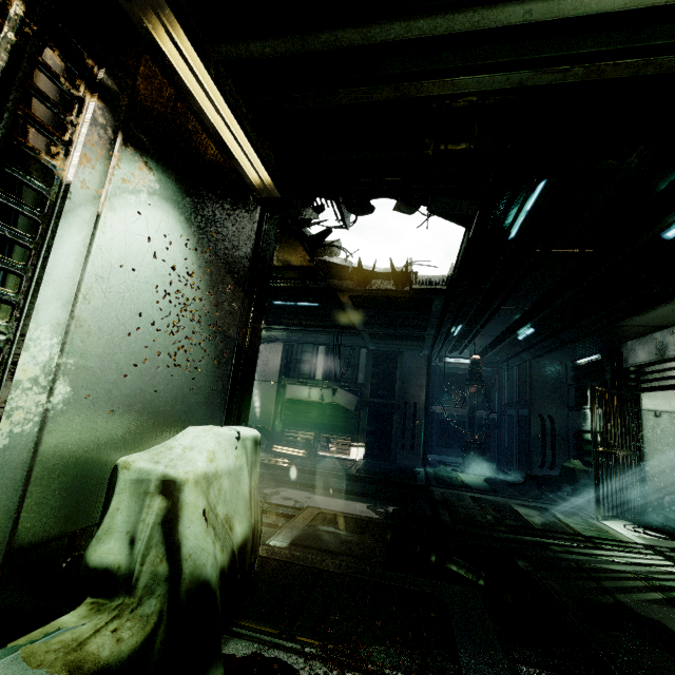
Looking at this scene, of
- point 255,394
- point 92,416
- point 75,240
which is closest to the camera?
point 75,240

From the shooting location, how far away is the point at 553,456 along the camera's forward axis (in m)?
11.4

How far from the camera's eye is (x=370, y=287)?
686 cm

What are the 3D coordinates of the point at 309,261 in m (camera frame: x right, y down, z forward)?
(-0.49, -1.35, 5.95)

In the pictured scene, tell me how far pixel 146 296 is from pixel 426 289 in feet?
17.7

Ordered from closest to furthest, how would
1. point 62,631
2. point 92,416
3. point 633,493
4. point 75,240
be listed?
point 62,631 → point 75,240 → point 92,416 → point 633,493

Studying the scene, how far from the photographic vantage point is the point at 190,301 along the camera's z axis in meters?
2.49

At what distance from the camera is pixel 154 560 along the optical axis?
143cm

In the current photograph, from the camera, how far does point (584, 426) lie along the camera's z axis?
10719mm

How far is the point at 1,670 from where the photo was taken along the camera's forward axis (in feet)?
3.39

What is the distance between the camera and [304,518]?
5.57m

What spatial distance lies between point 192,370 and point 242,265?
1.14m

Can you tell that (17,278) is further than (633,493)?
No

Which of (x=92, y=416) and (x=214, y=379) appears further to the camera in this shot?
(x=214, y=379)

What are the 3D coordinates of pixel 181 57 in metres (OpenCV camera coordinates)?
(-0.93, -1.68, 2.03)

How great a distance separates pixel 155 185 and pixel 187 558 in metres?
2.05

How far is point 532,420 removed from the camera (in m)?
12.2

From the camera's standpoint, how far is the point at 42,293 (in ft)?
4.84

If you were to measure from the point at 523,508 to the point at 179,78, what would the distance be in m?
9.54

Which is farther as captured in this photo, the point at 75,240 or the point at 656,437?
the point at 656,437

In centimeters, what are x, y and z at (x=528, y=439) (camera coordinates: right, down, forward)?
(696, 370, 1227)

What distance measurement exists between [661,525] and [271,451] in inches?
423

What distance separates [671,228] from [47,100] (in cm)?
707
